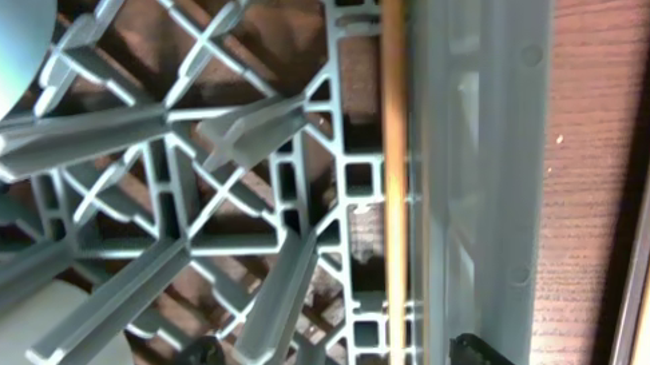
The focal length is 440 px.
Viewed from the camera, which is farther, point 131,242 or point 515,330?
point 131,242

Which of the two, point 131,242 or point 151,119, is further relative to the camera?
point 131,242

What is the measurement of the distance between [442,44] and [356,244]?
0.094m

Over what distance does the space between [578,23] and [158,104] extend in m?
0.157

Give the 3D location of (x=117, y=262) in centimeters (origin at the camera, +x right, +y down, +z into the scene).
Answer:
(-9.3, 3.6, 19.4)

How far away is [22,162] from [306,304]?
0.131m

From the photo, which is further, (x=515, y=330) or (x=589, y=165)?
(x=589, y=165)

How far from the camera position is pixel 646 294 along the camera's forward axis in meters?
0.180

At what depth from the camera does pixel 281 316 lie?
0.377ft

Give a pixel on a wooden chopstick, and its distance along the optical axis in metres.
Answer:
(396, 191), 0.161 metres

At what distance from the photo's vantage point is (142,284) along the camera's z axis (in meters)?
0.145

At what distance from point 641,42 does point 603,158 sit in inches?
1.73

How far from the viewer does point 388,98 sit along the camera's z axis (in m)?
0.152

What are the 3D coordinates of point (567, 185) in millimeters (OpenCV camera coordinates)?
(99, 1, 174)

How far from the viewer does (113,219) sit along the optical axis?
189mm

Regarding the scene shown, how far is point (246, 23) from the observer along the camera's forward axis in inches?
6.47

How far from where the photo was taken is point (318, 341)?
7.57 inches

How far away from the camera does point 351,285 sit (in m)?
0.178
